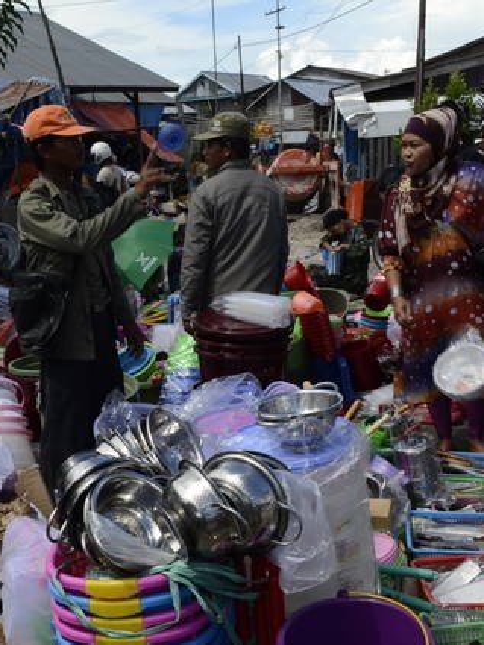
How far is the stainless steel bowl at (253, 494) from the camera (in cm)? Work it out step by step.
Endpoints: (248, 451), (248, 549)
Physical size ≈ 25.7 cm
Size in pixels = 549 − 451 = 98 px
Focal length ≈ 760 px
Depth = focal length × physical size / size in pixels = 760 × 25.7 / 98 = 199.3 cm
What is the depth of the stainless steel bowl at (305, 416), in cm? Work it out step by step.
Endpoints: (257, 413), (340, 413)
Physical size ≈ 26.7 cm
Size in pixels = 340 − 257 = 83 px
Depth = focal length × physical size / size in pixels = 760 × 26.7 / 83 = 244.5 cm
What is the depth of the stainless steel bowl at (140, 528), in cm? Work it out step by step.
Endpoints: (82, 545), (185, 545)
Physical size ≈ 28.8 cm
Size in pixels = 185 − 82 = 103 px
Depth = focal length × physical size / size in pixels = 760 × 28.8 / 103 = 212.5 cm
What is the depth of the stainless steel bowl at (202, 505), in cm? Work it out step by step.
Endpoints: (177, 474), (240, 549)
Physical size ≈ 25.5 cm
Size in pixels = √((240 − 177)² + (549 − 474)²) = 98 px
Depth = focal length × physical size / size in pixels = 760 × 25.5 / 98 = 197.8 cm
